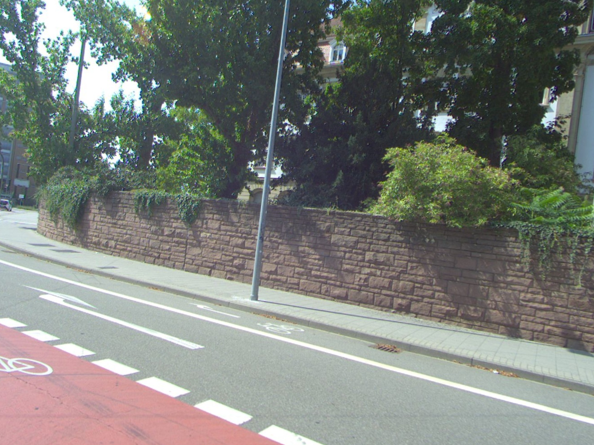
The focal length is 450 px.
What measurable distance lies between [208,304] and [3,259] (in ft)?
23.0

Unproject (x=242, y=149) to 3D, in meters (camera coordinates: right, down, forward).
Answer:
(-2.11, -2.68, 17.10)

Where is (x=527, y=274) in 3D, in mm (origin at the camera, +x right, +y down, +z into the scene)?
(4928, 1081, 9995)

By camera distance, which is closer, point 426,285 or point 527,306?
point 527,306

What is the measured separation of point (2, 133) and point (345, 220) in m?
26.3

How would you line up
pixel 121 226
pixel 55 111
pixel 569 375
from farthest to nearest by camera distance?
pixel 55 111, pixel 121 226, pixel 569 375

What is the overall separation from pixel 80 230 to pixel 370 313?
13211mm

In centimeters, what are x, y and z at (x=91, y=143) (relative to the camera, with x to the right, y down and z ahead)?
(-1546, -573, 3260)

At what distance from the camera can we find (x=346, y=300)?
11.8 metres

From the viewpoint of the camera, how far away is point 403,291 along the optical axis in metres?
11.1

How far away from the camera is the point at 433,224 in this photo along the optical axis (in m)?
10.7

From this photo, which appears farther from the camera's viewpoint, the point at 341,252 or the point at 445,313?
the point at 341,252

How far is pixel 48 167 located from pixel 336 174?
19.6 m

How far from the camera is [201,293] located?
10.4m

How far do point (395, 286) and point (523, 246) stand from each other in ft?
9.55

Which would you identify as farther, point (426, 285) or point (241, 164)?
point (241, 164)

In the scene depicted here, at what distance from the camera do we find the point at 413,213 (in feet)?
40.1

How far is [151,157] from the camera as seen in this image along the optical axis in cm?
3134

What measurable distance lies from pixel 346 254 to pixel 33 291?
7.40 metres

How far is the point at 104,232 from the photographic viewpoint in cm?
1689

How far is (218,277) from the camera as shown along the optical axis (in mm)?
13665

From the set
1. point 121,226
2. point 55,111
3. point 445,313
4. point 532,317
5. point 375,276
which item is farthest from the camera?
point 55,111

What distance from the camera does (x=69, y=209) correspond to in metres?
18.0
